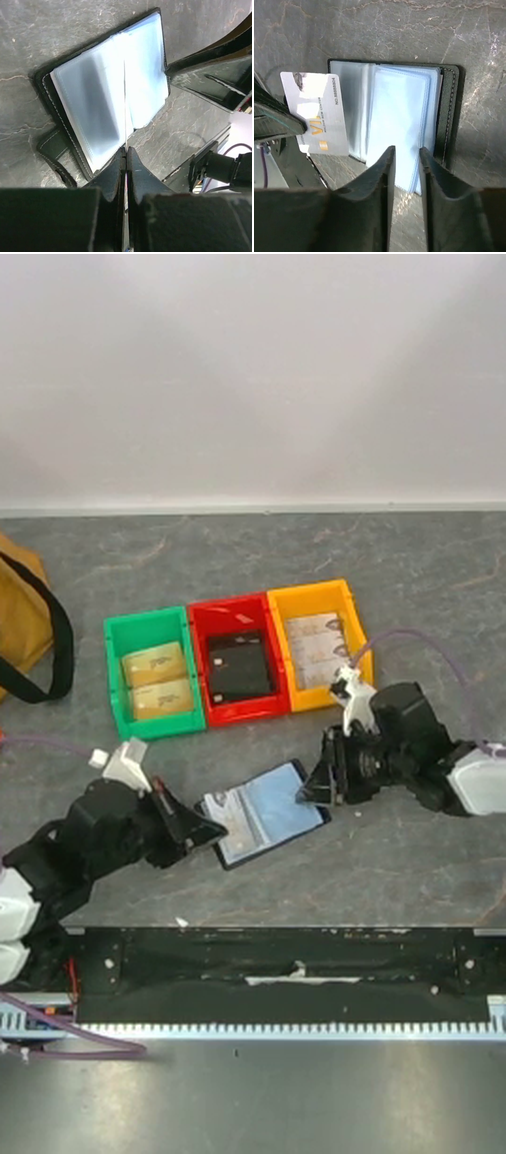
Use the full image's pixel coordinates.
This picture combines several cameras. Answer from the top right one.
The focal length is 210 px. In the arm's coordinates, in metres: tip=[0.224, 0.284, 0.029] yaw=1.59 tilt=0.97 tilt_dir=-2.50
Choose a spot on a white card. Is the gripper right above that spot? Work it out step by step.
White card: pixel (321, 113)
Where the gripper would land: (416, 147)
Offset right in the picture ≈ -0.094 m
Offset up in the picture ≈ 0.024 m
Picture right, in the arm's axes = (cos(yaw), sin(yaw)) = (cos(1.59), sin(1.59)) = (-0.019, 1.000)
Picture up, in the arm's axes = (-sin(yaw), cos(yaw)) = (-1.000, -0.019)
Move = offset right × picture right + offset up × picture up = -0.094 × (-0.019, 1.000) + 0.024 × (-1.000, -0.019) = (-0.022, -0.094) m
Target = tip + move = (0.224, 0.284) + (-0.022, -0.094) = (0.202, 0.190) m
Length of the move = √((-0.022)² + (-0.094)²) = 0.097 m
Lined up (within 0.02 m)? 0.097 ≥ 0.02, so no
